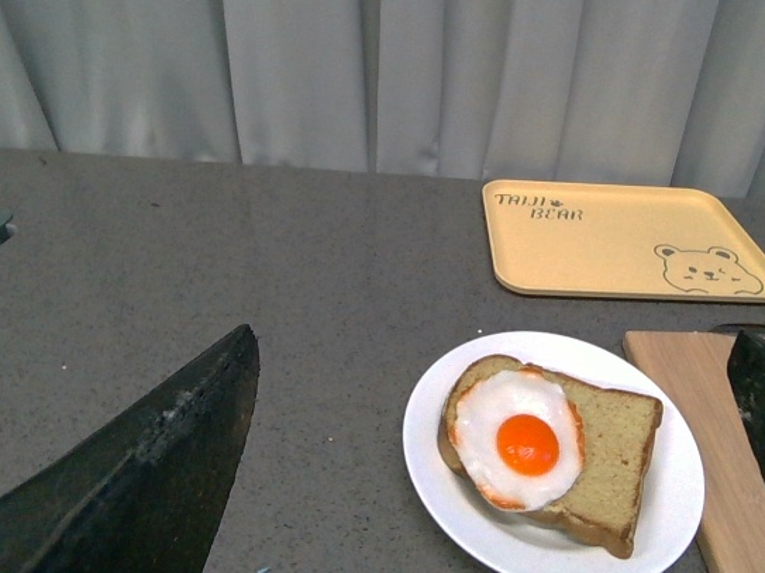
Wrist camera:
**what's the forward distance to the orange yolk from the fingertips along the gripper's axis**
160 mm.

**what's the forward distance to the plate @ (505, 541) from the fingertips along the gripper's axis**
117 mm.

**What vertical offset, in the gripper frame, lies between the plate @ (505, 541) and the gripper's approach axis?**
247 mm down.

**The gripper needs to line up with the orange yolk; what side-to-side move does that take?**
45 mm to the right.

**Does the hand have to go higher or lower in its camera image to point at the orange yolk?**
Down.

